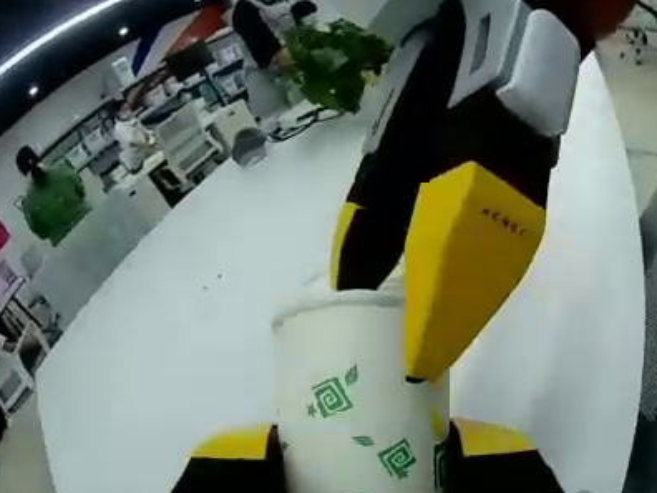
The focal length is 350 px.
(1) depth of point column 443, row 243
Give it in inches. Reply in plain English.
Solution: 3.0 in, roughly.
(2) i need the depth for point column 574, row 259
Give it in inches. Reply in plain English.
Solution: That's 11.6 in.
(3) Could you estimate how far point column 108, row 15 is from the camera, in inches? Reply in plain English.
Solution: I'd say 127.0 in.
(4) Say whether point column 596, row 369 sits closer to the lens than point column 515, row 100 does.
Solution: Nope
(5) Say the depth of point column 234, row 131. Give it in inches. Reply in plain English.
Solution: 121.9 in from the camera.
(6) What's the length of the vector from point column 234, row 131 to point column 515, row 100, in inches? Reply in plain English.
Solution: About 131.4 in apart.
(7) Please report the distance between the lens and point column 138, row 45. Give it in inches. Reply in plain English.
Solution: Maybe 166.1 in.
